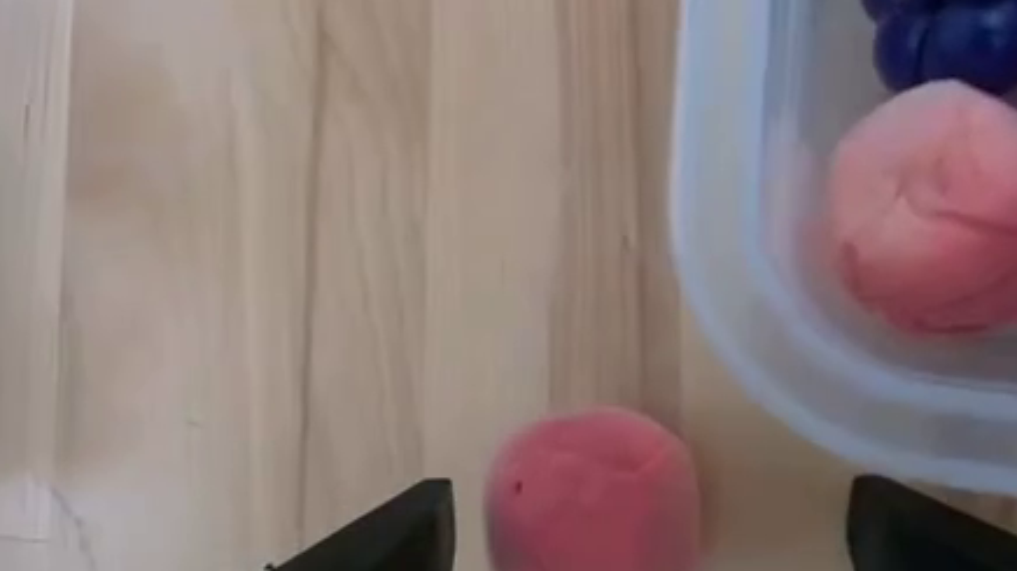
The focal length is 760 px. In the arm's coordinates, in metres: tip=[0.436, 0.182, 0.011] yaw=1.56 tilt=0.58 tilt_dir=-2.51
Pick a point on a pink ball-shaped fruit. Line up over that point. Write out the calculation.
Pink ball-shaped fruit: pixel (595, 511)
Spot straight below the gripper: (648, 507)
Error right in the image: about -0.005 m
Error up in the image: about 0.000 m
Image right, in the arm's axes = (cos(yaw), sin(yaw)) = (cos(1.56), sin(1.56)) = (0.011, 1.000)
Image up, in the arm's axes = (-sin(yaw), cos(yaw)) = (-1.000, 0.011)
Move = error right * image right + error up * image up = -0.005 * (0.011, 1.000) + 0.000 * (-1.000, 0.011) = (0.000, -0.005) m
Goal = tip + move = (0.436, 0.182) + (0.000, -0.005) = (0.436, 0.177) m
Length of the move = sqrt(0.000^2 + (-0.005)^2) = 0.005 m
Already lined up (within 0.02 m)? 0.005 < 0.02, so yes
